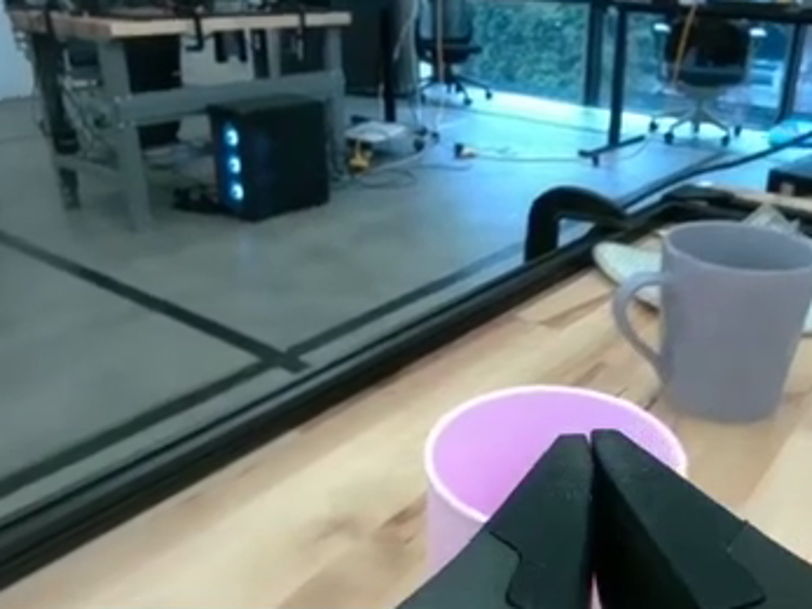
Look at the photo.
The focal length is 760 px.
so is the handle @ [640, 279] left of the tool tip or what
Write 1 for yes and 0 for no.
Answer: 0
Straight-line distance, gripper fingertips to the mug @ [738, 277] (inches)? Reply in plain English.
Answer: From the end effector fingertips to the mug @ [738, 277] it is 12.1 in.
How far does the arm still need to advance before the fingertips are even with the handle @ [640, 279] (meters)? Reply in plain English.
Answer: The approach depth from the fingertips to the handle @ [640, 279] is about 0.316 m.
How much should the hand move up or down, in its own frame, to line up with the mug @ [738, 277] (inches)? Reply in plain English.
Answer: In the end effector's frame, the vertical correction needed to align with the mug @ [738, 277] is 2.0 in down.
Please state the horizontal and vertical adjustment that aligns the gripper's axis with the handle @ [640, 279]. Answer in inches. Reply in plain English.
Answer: The alignment correction needed for the handle @ [640, 279] in the gripper's own frame is 2.3 in to the right and 2.5 in down.
